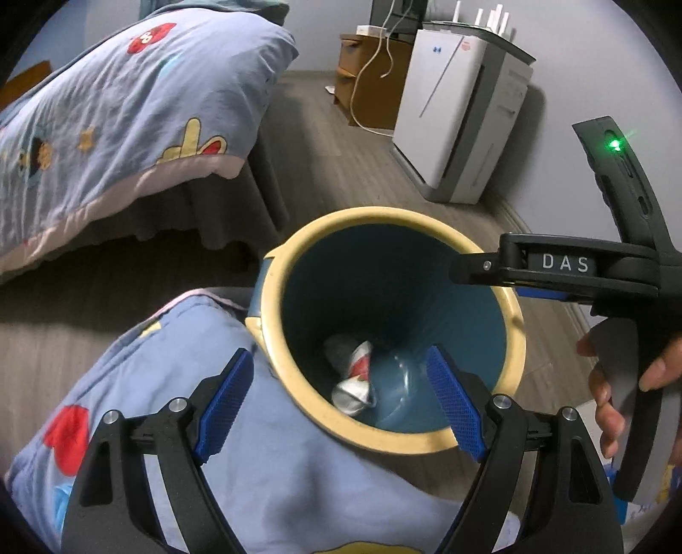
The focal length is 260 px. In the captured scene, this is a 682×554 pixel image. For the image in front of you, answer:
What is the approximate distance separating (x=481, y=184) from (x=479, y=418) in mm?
917

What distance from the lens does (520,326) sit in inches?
8.67

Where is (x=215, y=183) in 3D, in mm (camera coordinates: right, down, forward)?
(-184, -143, 336)

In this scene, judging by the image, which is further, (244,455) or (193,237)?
(193,237)

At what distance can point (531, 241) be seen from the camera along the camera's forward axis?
0.086m

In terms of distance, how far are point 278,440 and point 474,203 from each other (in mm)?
949

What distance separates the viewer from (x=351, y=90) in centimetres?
103.1

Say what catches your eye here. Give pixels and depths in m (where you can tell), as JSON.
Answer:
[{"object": "wooden cabinet", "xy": [367, 81], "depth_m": 0.952}, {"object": "blue patterned quilt", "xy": [157, 376], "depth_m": 0.174}, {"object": "similar quilt", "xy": [107, 119]}, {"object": "white appliance", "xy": [460, 111], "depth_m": 0.553}]

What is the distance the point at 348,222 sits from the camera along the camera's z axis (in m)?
0.288

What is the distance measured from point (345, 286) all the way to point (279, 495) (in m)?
0.263

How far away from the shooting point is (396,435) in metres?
0.155

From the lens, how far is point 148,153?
192mm

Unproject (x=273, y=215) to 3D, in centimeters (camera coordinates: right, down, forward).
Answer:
(-12.3, -11.9, 45.8)

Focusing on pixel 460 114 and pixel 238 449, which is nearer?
pixel 238 449

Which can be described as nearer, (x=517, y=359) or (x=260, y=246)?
(x=517, y=359)

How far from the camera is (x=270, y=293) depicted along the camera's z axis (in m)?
0.212

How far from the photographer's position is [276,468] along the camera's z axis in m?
0.154

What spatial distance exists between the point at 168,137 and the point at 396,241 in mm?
286
